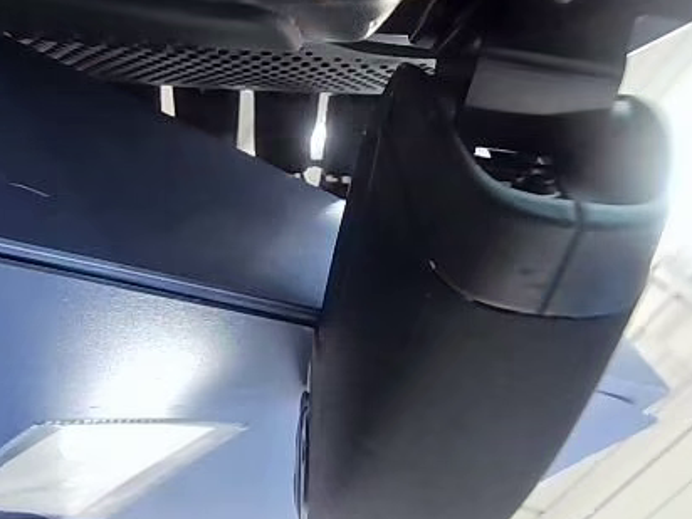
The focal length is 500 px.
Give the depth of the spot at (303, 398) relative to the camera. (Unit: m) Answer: approximately 0.102 m
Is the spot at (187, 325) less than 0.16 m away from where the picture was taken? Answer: yes
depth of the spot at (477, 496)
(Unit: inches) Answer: approximately 2.8 in
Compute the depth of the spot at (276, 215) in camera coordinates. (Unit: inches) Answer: approximately 3.8 in
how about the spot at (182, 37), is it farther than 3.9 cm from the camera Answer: yes
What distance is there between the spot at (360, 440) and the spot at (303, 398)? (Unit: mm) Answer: approximately 37 mm
